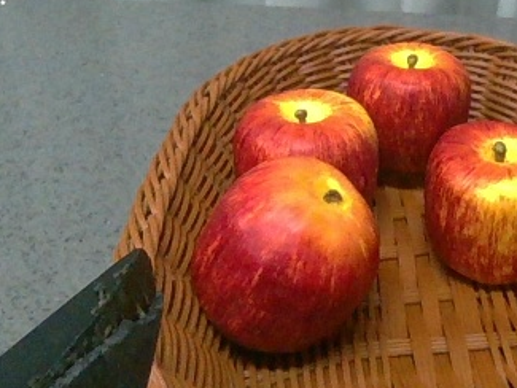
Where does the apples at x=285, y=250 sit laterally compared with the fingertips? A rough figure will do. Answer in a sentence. The left-right offset of the apples at x=285, y=250 with respect to the end effector is 0.03 m to the left.
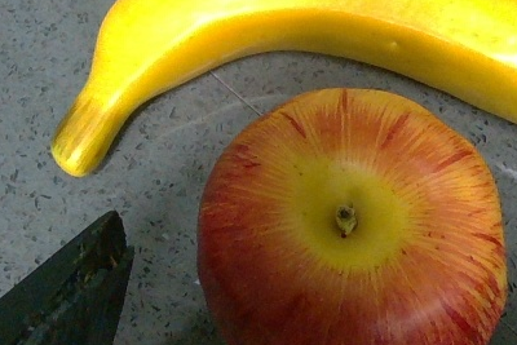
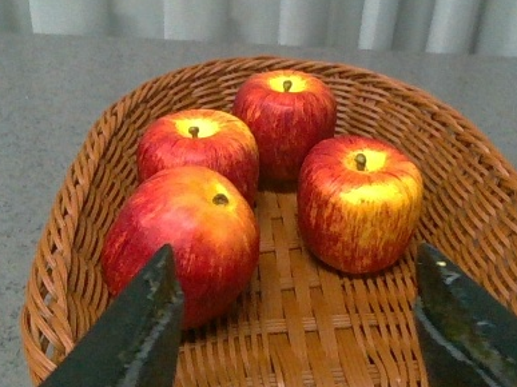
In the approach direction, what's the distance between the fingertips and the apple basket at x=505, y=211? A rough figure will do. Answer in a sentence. The approach-axis offset between the TCP and the apple basket at x=505, y=211 is 0.15 m.
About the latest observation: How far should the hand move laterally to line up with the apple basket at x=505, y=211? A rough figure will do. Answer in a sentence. The off-center distance of the apple basket at x=505, y=211 from the gripper centerline is 0.13 m to the right.
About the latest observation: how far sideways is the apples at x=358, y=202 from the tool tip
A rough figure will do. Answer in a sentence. Relative to the jaws, the side-to-side position of the apples at x=358, y=202 is 0.05 m to the right.
